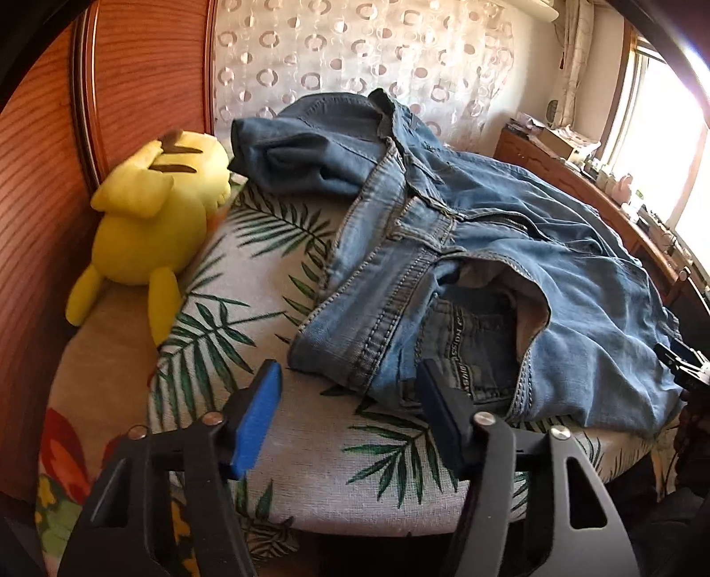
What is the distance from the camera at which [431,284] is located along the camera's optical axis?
13.3cm

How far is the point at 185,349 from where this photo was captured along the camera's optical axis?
0.381 ft

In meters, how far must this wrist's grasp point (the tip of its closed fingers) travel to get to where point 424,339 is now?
0.04

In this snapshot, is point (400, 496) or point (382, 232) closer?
point (400, 496)

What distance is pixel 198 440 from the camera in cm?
6.2

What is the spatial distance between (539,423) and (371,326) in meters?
0.11

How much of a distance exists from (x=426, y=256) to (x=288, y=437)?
121 millimetres

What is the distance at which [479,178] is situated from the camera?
0.30 metres

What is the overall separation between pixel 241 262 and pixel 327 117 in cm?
22.3

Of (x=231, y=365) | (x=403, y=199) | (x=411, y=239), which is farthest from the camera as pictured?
(x=403, y=199)

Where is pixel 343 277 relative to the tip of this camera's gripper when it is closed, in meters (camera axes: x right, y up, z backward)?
(-0.002, 0.047, -0.018)

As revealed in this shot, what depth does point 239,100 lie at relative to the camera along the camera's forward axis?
1425 mm

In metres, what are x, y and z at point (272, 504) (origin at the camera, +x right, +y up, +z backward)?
(-0.029, -0.080, -0.082)

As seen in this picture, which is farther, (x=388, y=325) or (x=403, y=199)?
(x=403, y=199)

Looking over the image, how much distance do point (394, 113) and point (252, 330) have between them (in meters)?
0.29

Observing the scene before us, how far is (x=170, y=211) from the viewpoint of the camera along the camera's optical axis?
331 millimetres

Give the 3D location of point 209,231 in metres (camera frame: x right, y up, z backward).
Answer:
(-0.263, 0.129, -0.461)

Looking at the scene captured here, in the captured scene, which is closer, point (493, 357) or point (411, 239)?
point (493, 357)

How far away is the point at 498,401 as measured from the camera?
11.6cm

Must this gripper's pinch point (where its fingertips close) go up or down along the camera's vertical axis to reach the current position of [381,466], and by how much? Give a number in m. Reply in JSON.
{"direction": "down", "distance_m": 0.035}

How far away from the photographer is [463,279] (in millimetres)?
153

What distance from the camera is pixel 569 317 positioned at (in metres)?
0.15

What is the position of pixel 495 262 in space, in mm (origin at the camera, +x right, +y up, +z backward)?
(83, 21, -138)

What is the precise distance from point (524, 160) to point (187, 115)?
203.2cm

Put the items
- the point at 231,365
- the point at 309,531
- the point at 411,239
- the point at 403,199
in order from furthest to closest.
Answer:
the point at 403,199, the point at 411,239, the point at 231,365, the point at 309,531

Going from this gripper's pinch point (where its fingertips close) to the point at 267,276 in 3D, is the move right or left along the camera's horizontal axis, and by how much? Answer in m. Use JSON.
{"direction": "left", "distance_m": 0.047}

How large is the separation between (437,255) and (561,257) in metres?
0.17
